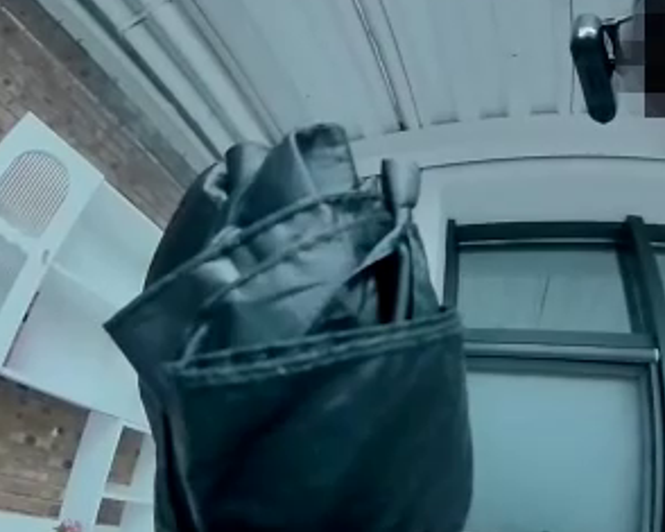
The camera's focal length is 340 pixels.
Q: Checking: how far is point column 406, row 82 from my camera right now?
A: 1.66 m
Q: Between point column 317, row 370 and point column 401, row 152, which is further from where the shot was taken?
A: point column 401, row 152
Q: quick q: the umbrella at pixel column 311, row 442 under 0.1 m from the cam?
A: yes
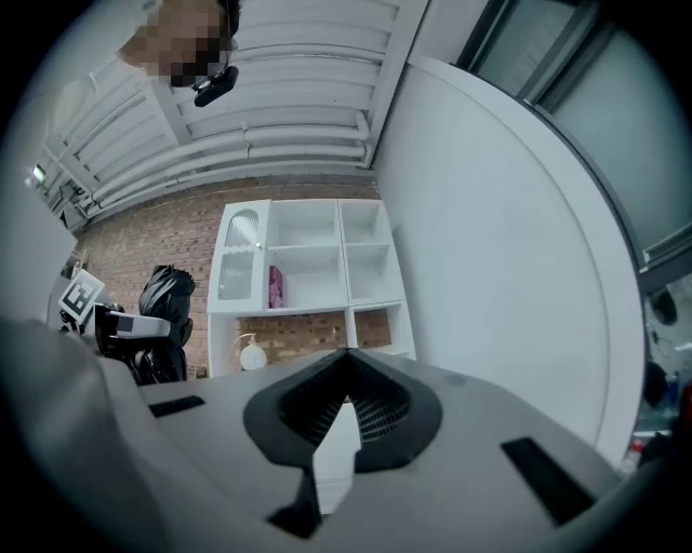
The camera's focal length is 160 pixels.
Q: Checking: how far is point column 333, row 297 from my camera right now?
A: 1.03 m
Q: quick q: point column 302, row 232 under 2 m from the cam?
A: yes
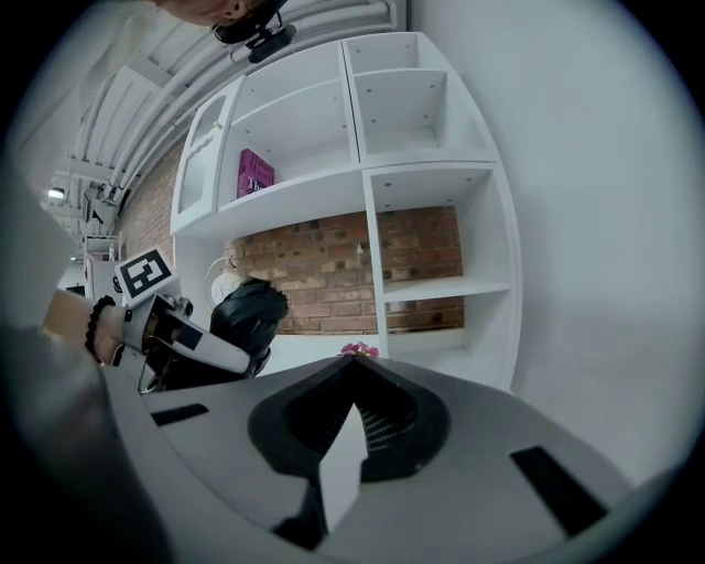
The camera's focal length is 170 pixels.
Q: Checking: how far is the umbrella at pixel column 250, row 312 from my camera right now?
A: 0.18 m
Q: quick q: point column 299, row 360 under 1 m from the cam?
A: yes
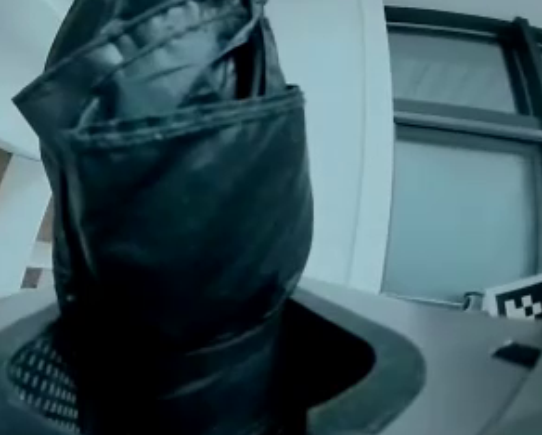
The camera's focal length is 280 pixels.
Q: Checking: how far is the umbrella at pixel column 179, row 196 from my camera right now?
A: 0.06 m
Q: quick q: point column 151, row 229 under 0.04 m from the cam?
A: no
